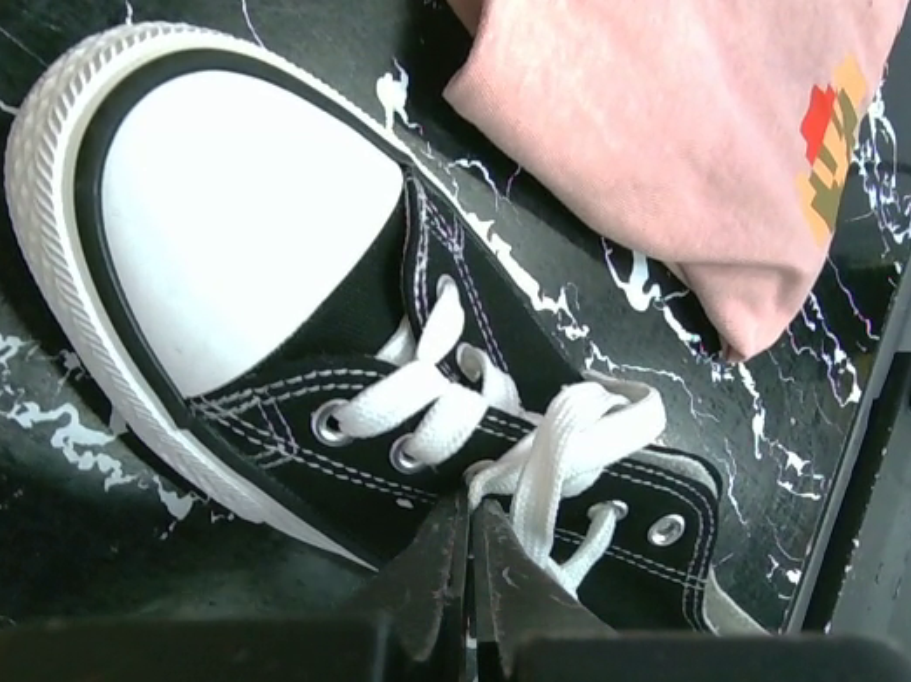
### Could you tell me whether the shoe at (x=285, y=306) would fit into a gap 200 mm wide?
yes

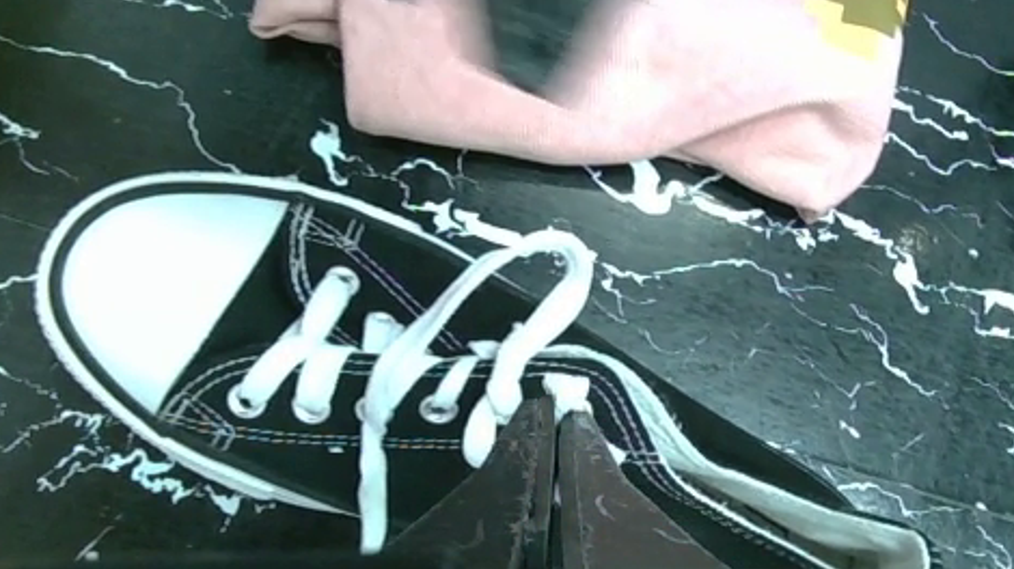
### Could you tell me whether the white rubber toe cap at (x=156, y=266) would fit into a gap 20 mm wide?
no

